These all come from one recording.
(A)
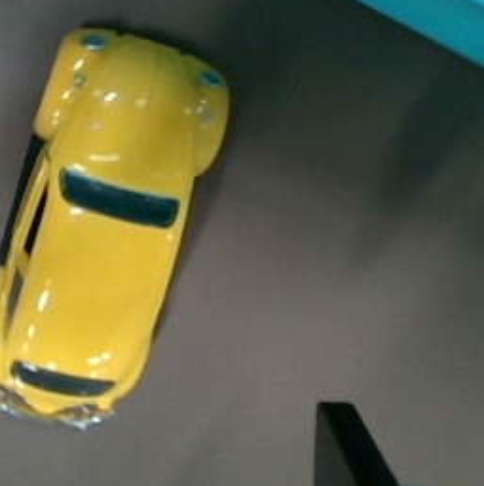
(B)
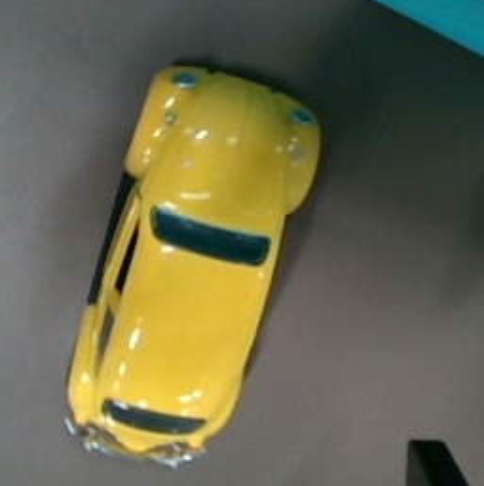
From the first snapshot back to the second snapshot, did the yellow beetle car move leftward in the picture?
no
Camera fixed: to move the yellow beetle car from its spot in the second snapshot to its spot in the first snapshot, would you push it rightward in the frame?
no
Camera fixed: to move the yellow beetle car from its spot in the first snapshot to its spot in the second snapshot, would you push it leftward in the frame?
no
